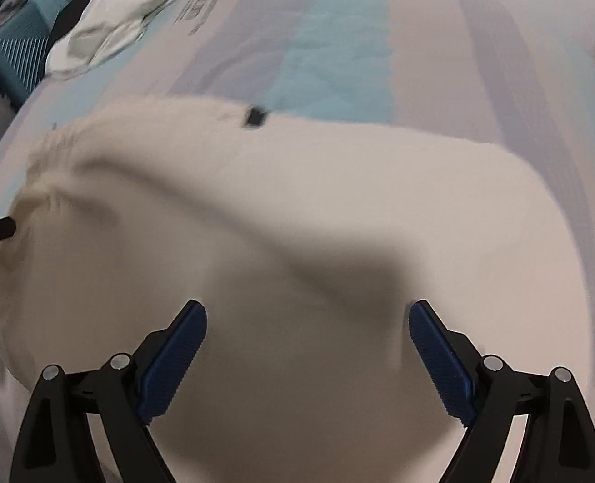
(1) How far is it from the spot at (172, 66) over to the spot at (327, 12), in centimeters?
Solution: About 26.5 cm, straight-line.
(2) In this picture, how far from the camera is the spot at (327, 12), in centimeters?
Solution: 34.8 cm, roughly.
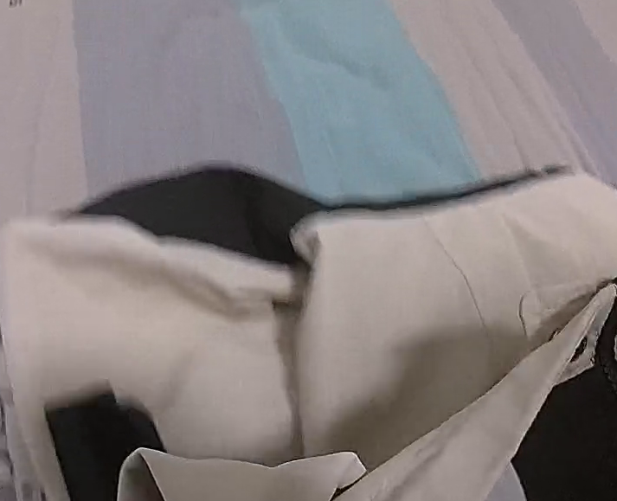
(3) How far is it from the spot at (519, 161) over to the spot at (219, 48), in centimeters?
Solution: About 25.8 cm, straight-line.
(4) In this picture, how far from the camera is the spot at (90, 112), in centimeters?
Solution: 36.1 cm, roughly.
